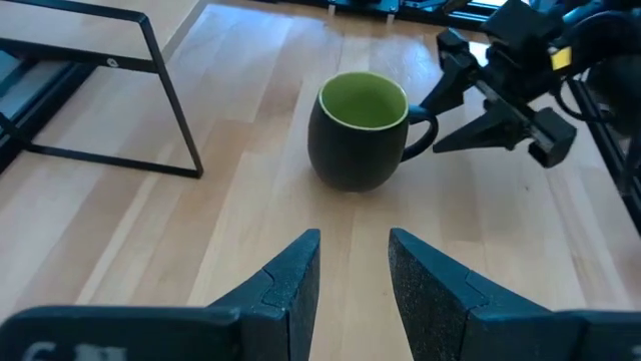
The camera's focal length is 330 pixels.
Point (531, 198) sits 388 millimetres from the camera.
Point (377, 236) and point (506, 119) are 168 millimetres apart.
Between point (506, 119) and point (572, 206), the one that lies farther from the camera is point (572, 206).
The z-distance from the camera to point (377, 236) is 343 millimetres.
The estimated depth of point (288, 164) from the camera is 388 millimetres.
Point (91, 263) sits 301 millimetres from the camera.
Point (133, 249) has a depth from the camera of 312 millimetres.
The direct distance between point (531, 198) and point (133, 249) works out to 444 millimetres.
